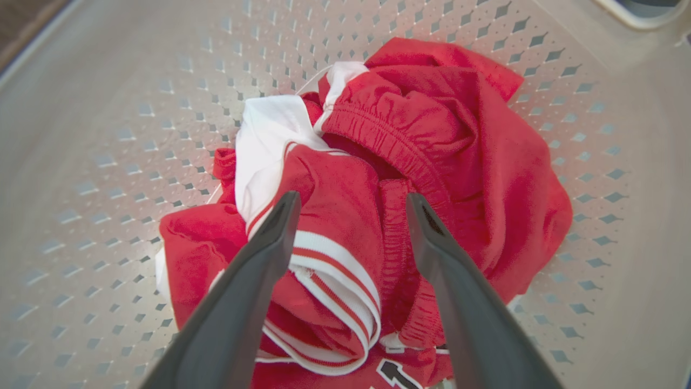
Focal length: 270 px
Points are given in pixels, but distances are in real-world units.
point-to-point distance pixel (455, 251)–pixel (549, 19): 5 inches
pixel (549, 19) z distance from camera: 5 inches
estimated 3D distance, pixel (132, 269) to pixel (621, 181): 10 inches
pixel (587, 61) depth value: 5 inches
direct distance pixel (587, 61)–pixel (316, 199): 6 inches
